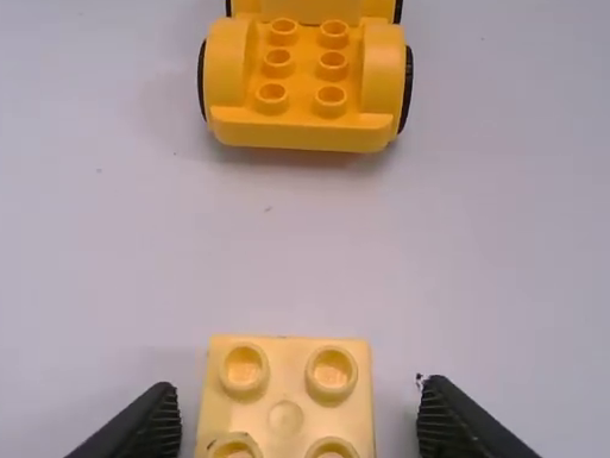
In the comparison between pixel 157,76 and the loose pale-yellow block near 285,424, the closer to the camera is the loose pale-yellow block near 285,424.
The scene depth at pixel 249,261 is 125 millimetres.
The distance from the camera to pixel 146,276 is 122 millimetres.
Straight-line distance, the loose pale-yellow block near 285,424 to pixel 277,68: 96 millimetres.
The depth of pixel 277,68 is 134 millimetres.
Seen from the camera, pixel 180,337 lies at a depth of 113 millimetres.
